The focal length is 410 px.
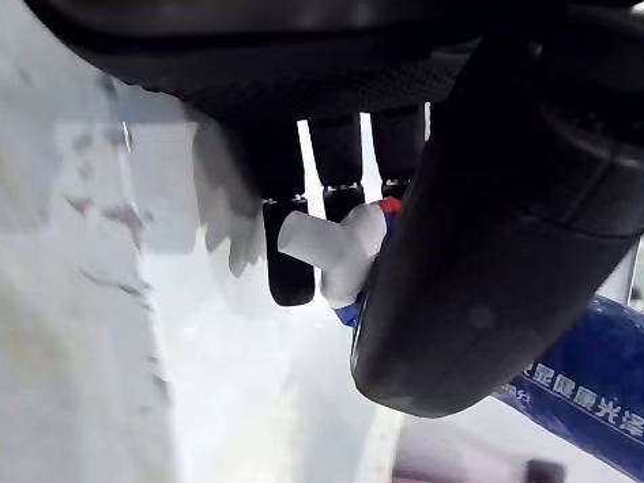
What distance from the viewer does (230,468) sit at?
0.575 feet

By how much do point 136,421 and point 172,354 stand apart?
0.027 meters

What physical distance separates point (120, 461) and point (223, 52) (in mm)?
145

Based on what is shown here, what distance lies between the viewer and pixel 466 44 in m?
0.054

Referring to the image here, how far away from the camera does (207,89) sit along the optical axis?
0.078 metres

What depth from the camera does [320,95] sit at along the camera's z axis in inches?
3.35

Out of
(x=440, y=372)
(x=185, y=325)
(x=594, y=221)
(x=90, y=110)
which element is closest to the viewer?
(x=594, y=221)

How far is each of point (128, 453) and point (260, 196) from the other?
95mm

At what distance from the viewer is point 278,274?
142 millimetres

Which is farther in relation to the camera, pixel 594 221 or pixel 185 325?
pixel 185 325

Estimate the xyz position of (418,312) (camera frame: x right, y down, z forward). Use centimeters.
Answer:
(1.5, 1.1, 6.5)

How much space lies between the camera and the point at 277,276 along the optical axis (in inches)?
5.59

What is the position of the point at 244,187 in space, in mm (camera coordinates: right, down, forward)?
(-27, -19, 150)

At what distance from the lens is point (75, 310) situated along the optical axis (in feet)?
0.436

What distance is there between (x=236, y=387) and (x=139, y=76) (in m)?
0.127

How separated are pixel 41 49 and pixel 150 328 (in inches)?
2.94

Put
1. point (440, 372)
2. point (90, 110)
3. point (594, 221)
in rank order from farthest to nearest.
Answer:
point (90, 110), point (440, 372), point (594, 221)

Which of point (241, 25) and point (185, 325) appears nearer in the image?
point (241, 25)

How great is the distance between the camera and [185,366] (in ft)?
0.461

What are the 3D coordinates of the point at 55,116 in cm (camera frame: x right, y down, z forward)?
(-6.5, -3.1, 11.2)

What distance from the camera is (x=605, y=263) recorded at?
0.173ft

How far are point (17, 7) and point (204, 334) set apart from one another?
0.100m

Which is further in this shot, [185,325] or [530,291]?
[185,325]
